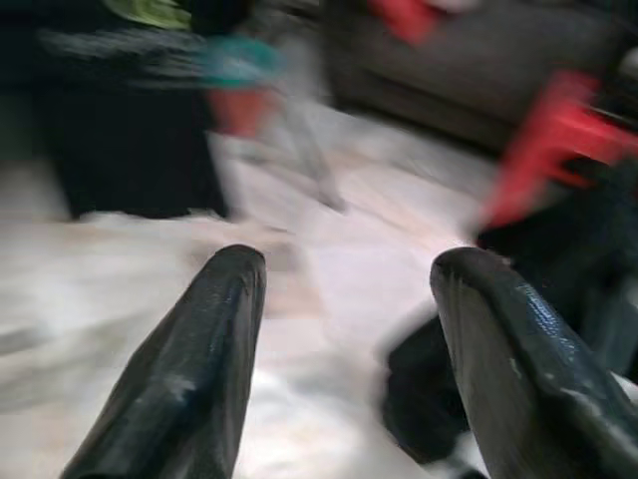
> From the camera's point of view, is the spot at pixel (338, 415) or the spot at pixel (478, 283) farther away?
the spot at pixel (338, 415)
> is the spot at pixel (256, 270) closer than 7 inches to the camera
yes
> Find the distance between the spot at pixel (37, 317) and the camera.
38.1 inches
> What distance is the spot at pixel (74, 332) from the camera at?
37.3 inches
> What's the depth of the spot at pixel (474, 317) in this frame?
3.0 inches
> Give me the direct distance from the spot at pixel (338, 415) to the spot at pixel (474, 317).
34.9 inches
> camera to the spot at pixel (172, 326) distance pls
2.4 inches
